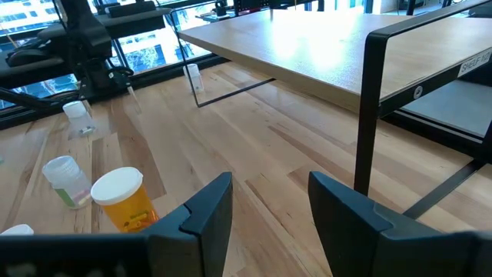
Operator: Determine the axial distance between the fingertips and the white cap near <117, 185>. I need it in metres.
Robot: about 0.104 metres
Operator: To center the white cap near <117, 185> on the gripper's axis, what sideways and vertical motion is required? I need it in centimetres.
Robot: 13.5 centimetres to the left, 6.6 centimetres down
